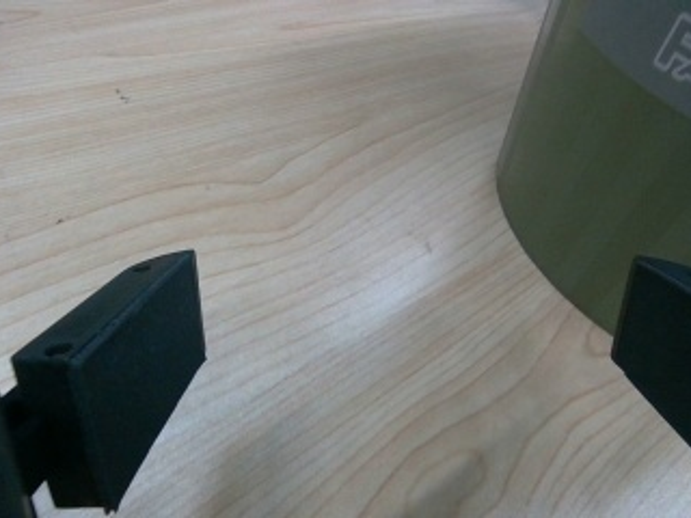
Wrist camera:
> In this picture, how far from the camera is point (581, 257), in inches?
About 5.7 in
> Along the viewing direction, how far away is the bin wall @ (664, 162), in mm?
About 110 mm
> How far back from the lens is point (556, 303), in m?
About 0.154 m
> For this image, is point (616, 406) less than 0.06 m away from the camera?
Nope
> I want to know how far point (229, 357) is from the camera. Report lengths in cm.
About 13.0 cm
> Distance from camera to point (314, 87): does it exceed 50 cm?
Nope
